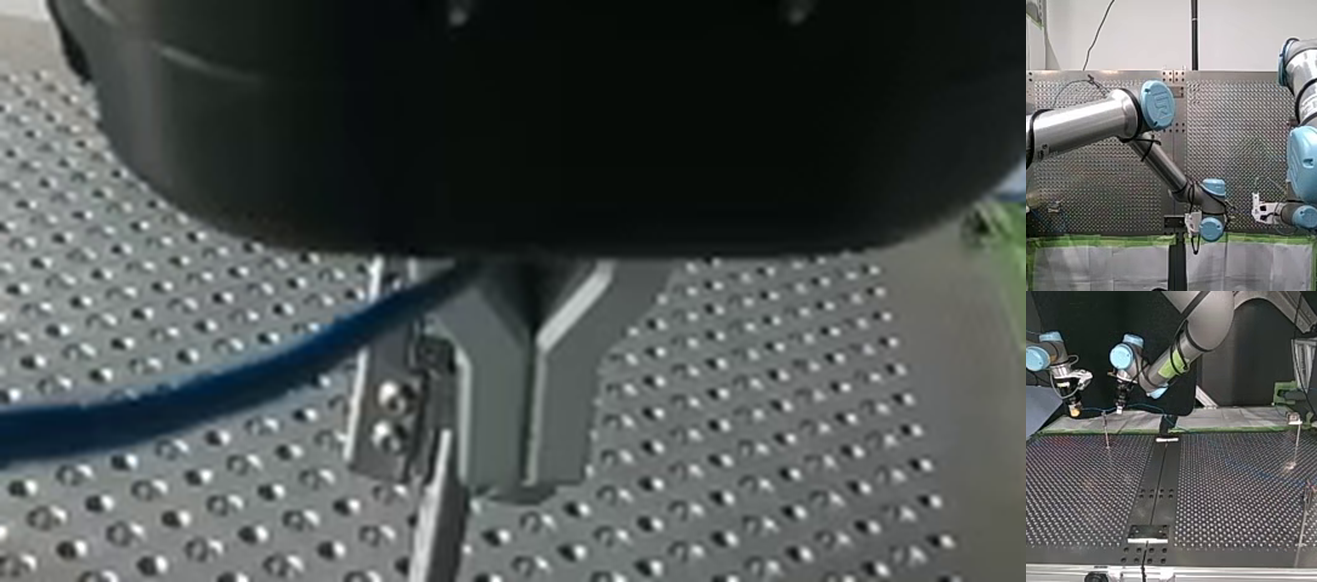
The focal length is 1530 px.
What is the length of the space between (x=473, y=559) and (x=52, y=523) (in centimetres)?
10.5

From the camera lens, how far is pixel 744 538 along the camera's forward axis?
1.355ft

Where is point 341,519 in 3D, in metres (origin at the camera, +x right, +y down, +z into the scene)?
(-0.044, 0.059, 0.391)

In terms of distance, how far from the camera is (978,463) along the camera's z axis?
472 millimetres

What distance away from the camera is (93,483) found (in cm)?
38.5

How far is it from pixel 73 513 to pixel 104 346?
0.280ft

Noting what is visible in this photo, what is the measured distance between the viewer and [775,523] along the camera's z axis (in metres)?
0.42

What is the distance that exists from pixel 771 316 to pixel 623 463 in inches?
4.82

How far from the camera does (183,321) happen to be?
1.545 ft

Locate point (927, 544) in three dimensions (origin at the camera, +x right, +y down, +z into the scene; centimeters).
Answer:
(11.3, 6.9, 42.7)

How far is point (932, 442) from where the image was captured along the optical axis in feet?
1.57

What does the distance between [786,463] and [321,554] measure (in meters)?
0.15

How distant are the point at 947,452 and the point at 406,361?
298 millimetres

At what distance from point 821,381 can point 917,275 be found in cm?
11.1

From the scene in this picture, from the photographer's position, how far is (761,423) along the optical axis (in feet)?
1.55

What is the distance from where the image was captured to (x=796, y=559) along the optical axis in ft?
1.36

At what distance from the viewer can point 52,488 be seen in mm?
380

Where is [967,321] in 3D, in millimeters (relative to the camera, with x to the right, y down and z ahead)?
(162, 11, 563)
